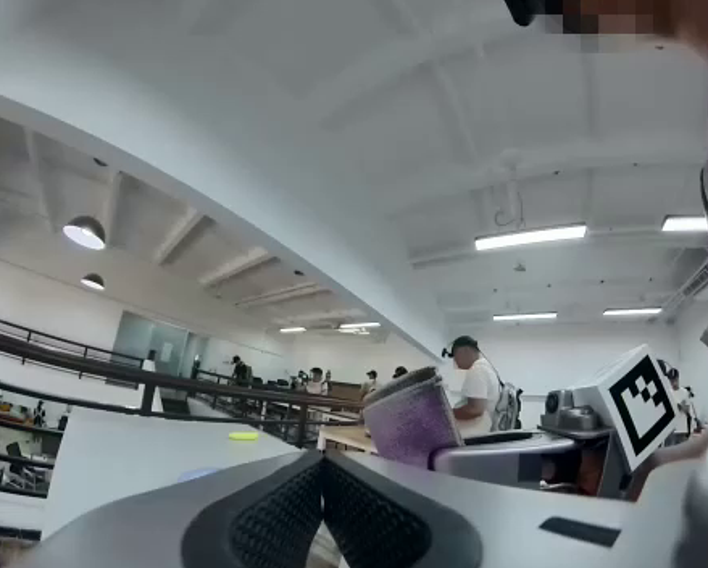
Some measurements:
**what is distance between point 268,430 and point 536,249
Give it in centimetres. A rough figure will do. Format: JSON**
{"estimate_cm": 573}

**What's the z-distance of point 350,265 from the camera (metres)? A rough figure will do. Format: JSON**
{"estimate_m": 2.88}

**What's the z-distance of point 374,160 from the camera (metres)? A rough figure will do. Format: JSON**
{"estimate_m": 3.00}

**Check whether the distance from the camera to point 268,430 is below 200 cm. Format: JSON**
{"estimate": false}

